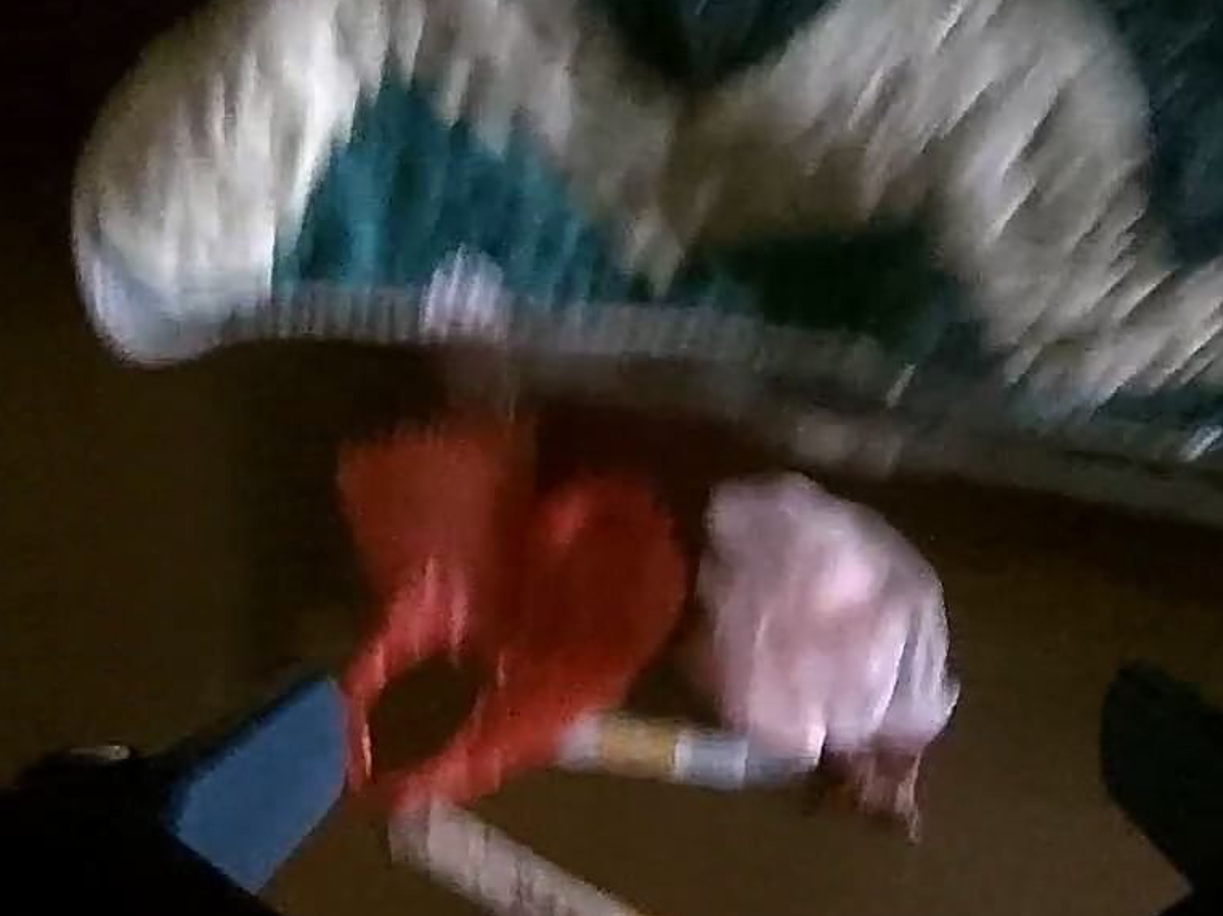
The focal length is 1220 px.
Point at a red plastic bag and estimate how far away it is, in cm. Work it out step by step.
Location: (556, 592)
Endpoints: (380, 617), (679, 614)
Span in pixels = sqrt((679 - 380)^2 + (617 - 614)^2) = 299 px
Physical span: about 13.6 cm
Distance = focal length * physical span / span in pixels = 1220 * 13.6 / 299 = 55.5 cm
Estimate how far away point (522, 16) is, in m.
0.272
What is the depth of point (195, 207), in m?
0.316
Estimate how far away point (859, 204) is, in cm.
31.3
